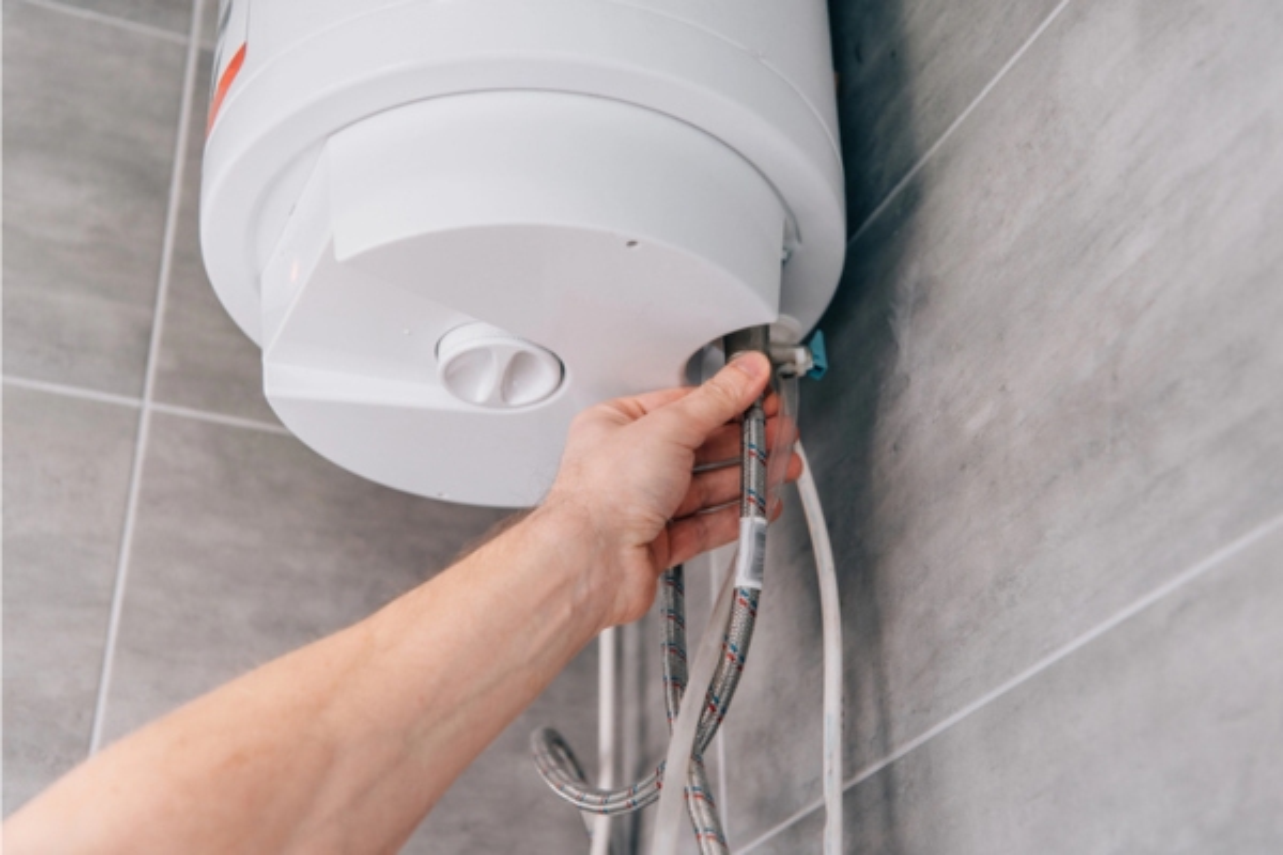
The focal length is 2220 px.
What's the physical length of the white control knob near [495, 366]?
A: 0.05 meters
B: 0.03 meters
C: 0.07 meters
C
